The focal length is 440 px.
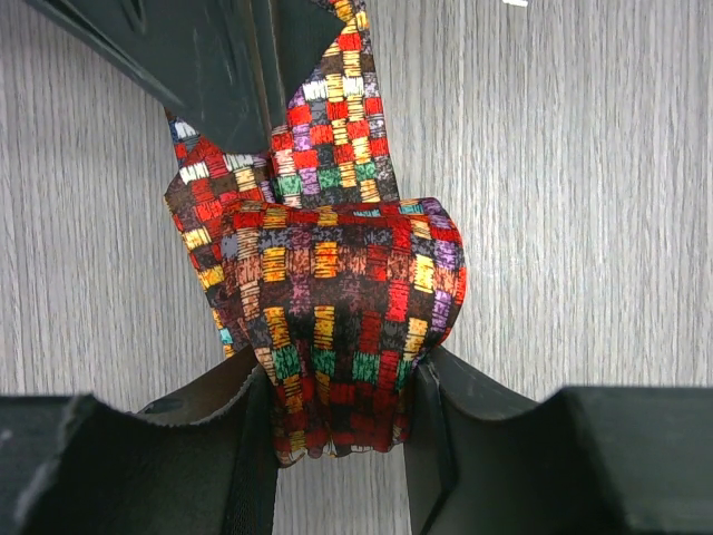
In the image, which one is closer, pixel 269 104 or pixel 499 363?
pixel 269 104

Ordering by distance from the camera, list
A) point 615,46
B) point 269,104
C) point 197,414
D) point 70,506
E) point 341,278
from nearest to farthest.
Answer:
point 70,506 < point 197,414 < point 341,278 < point 269,104 < point 615,46

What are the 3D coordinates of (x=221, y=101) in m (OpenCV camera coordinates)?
(-0.031, -0.039, 0.100)

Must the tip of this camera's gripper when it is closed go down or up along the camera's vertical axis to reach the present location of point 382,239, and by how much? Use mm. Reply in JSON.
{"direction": "up", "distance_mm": 25}

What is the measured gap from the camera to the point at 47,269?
162 millimetres

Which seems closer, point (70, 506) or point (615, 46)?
point (70, 506)

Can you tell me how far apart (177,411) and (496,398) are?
0.178 ft

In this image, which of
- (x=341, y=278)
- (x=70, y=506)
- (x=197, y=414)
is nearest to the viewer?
(x=70, y=506)

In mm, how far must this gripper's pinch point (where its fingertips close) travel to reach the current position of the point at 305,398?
52

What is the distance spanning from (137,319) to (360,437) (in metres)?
0.102

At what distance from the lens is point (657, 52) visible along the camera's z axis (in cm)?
15.1

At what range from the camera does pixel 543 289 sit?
0.156m

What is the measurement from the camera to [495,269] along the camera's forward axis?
156mm

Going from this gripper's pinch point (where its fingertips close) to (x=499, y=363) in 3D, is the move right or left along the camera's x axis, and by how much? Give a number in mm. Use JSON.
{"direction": "right", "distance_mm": 55}

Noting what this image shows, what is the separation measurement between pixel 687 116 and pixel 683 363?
0.087 m

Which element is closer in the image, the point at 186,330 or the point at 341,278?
the point at 341,278

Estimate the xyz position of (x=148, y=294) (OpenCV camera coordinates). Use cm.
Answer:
(-7.7, 0.9, 16.1)

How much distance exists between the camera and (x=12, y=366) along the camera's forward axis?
0.164 meters

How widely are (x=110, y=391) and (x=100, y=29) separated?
0.414ft

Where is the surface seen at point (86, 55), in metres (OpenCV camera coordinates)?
(-0.099, -0.079, 0.158)

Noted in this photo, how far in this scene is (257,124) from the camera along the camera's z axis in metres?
0.103

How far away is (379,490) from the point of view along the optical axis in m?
0.161

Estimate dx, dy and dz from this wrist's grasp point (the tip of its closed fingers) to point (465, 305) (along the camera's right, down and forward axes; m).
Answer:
(0.042, -0.005, 0.008)

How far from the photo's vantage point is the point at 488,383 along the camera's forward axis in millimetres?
88

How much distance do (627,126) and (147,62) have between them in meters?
0.152

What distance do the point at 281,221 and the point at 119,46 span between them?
0.168ft

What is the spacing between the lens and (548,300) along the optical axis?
0.156 m
